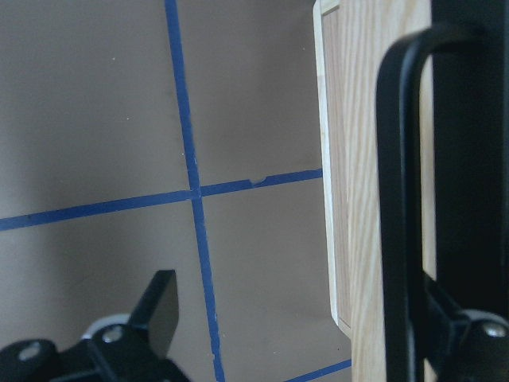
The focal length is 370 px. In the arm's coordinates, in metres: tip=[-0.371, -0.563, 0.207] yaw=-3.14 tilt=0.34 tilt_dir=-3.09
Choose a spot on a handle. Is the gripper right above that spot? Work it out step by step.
Handle: pixel (403, 61)
Where the gripper would land: (206, 195)
Gap right in the image ≈ 0.019 m
Gap up in the image ≈ 0.083 m
Image right, in the arm's axes = (cos(yaw), sin(yaw)) = (cos(-3.14), sin(-3.14)) = (-1.000, -0.002)
Image up, in the arm's axes = (-sin(yaw), cos(yaw)) = (0.002, -1.000)
Move = gap right × image right + gap up × image up = 0.019 × (-1.000, -0.002) + 0.083 × (0.002, -1.000) = (-0.019, -0.083) m
New position = tip + move = (-0.371, -0.563) + (-0.019, -0.083) = (-0.390, -0.646) m
Distance to move = √((-0.019)² + (-0.083)²) = 0.085 m
Lined up (within 0.02 m)? 0.085 ≥ 0.02, so no
